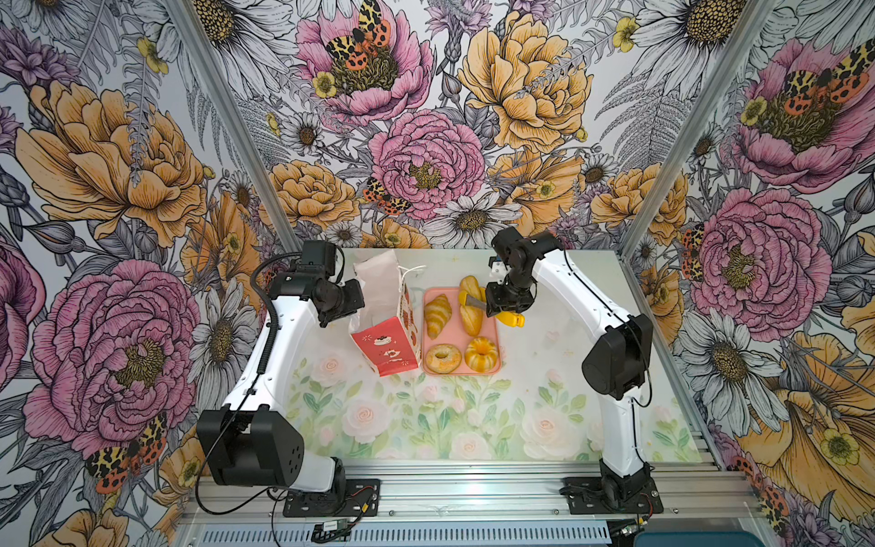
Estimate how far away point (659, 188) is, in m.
1.05
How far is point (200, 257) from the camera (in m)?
0.79
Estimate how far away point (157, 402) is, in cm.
67.6
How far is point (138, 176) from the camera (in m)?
0.63
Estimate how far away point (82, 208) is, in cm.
53.9
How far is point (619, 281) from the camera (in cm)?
117.9
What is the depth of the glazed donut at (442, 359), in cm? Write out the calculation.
Actual span ≈ 9.7 cm
Opposite edges: (424, 359), (460, 359)
Span in pixels = 460 - 424 = 36 px
Focal length ≈ 350 px
Distance = focal length × actual span / span in pixels = 350 × 9.7 / 36 = 94.3 cm
